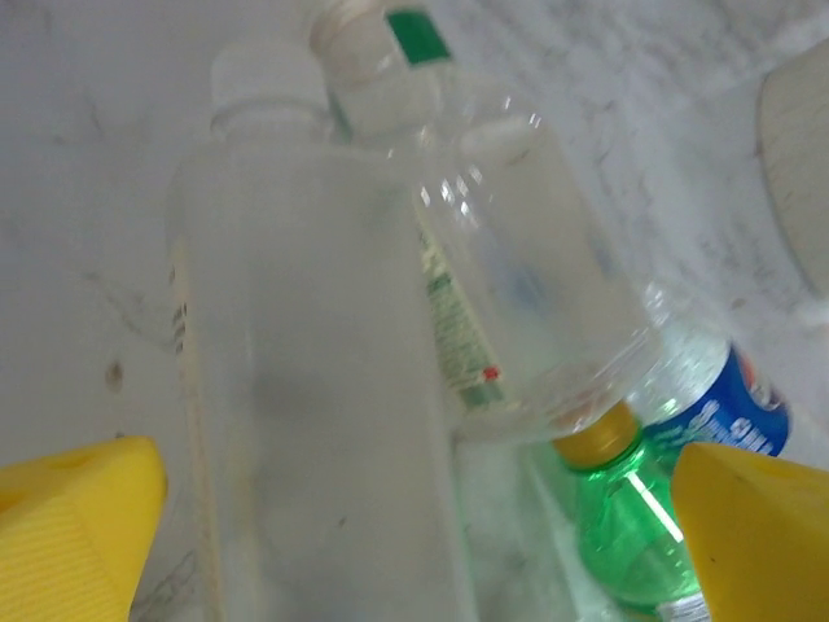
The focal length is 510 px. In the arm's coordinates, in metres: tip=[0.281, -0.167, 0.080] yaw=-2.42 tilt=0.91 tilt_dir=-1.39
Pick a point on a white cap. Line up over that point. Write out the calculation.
White cap: at (263, 68)
Spot straight below the gripper: (289, 449)
Error right in the image ≈ -0.027 m
Error up in the image ≈ 0.095 m
Image right, in the arm's axes = (cos(yaw), sin(yaw)) = (cos(-2.42), sin(-2.42)) = (-0.751, -0.661)
Image up, in the arm's axes = (-sin(yaw), cos(yaw)) = (0.661, -0.751)
Move = error right × image right + error up × image up = -0.027 × (-0.751, -0.661) + 0.095 × (0.661, -0.751) = (0.083, -0.053) m
New position = tip + move = (0.281, -0.167) + (0.083, -0.053) = (0.364, -0.220) m
Distance to move = √(0.083² + (-0.053)²) = 0.098 m
Lined up before moving (within 0.02 m)? 0.098 ≥ 0.02, so no
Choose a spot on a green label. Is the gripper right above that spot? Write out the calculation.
Green label: at (419, 38)
Spot straight below the gripper: (289, 449)
Error right in the image ≈ 0.016 m
Error up in the image ≈ 0.121 m
Image right, in the arm's axes = (cos(yaw), sin(yaw)) = (cos(-2.42), sin(-2.42)) = (-0.751, -0.661)
Image up, in the arm's axes = (-sin(yaw), cos(yaw)) = (0.661, -0.751)
Move = error right × image right + error up × image up = 0.016 × (-0.751, -0.661) + 0.121 × (0.661, -0.751) = (0.068, -0.101) m
New position = tip + move = (0.281, -0.167) + (0.068, -0.101) = (0.349, -0.268) m
Distance to move = √(0.068² + (-0.101)²) = 0.122 m
Lined up (within 0.02 m)? 0.122 ≥ 0.02, so no
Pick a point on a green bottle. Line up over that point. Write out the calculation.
Green bottle: at (631, 541)
Spot straight below the gripper: (289, 449)
Error right in the image ≈ 0.115 m
Error up in the image ≈ -0.032 m
Image right, in the arm's axes = (cos(yaw), sin(yaw)) = (cos(-2.42), sin(-2.42)) = (-0.751, -0.661)
Image up, in the arm's axes = (-sin(yaw), cos(yaw)) = (0.661, -0.751)
Move = error right × image right + error up × image up = 0.115 × (-0.751, -0.661) + (-0.032) × (0.661, -0.751) = (-0.108, -0.052) m
New position = tip + move = (0.281, -0.167) + (-0.108, -0.052) = (0.173, -0.219) m
Distance to move = √((-0.108)² + (-0.052)²) = 0.120 m
Lined up before moving (within 0.02 m)? 0.120 ≥ 0.02, so no
